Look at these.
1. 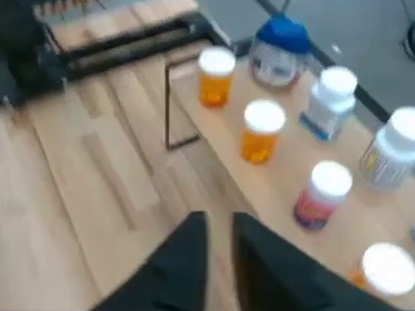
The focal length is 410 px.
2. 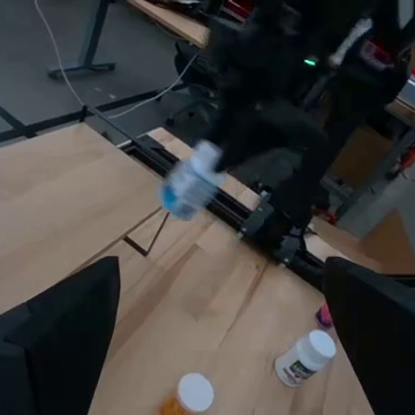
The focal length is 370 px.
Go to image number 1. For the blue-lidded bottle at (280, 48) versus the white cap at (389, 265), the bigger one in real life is the blue-lidded bottle.
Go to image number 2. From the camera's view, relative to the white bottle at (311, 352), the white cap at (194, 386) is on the left.
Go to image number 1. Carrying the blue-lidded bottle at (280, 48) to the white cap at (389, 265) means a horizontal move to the right in the frame.
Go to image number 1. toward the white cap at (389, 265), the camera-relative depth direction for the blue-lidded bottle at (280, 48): closer
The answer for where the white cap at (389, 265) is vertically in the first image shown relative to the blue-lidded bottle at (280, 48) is down.
